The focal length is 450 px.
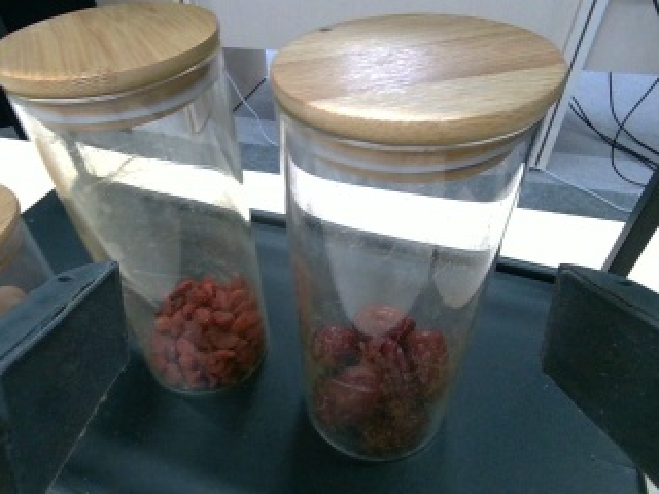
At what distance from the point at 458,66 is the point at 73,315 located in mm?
96

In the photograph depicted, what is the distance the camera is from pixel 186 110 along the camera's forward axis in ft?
0.41

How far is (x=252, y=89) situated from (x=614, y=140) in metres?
1.39

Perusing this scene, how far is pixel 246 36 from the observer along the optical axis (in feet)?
4.82

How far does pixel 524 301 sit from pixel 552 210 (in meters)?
1.21

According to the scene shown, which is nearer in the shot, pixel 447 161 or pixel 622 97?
pixel 447 161

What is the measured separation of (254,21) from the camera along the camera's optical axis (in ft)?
4.69

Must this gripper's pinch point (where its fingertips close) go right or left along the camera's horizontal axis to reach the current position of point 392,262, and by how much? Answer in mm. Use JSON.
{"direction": "right", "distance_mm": 17}

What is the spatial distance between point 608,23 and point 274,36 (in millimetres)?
937

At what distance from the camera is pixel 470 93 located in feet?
0.32

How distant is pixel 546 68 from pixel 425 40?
0.03 m

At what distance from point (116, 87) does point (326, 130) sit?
0.187 ft

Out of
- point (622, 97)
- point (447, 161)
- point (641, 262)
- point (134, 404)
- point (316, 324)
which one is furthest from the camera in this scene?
point (622, 97)

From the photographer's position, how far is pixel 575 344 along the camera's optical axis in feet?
0.29

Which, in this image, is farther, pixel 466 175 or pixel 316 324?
pixel 316 324

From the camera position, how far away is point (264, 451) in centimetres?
19.7

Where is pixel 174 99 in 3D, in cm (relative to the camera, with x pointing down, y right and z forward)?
(-4.1, -4.3, 12.0)

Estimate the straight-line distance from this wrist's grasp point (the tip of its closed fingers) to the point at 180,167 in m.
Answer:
0.06

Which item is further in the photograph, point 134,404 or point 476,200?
point 134,404

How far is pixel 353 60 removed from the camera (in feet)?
0.36

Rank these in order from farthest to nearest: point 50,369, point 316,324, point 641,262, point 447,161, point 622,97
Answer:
point 622,97 → point 641,262 → point 316,324 → point 447,161 → point 50,369

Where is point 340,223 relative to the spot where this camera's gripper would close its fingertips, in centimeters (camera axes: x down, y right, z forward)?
(-1.3, 0.4, 0.1)

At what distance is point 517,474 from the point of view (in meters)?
0.19

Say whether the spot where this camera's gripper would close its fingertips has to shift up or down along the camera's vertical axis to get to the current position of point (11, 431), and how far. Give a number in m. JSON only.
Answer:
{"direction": "down", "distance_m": 0.018}

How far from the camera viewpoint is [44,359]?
62 mm

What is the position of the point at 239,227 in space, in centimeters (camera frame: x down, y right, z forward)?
(-0.8, -3.5, 17.3)

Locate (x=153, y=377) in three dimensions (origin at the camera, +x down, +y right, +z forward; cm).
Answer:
(6.7, -9.1, 22.2)
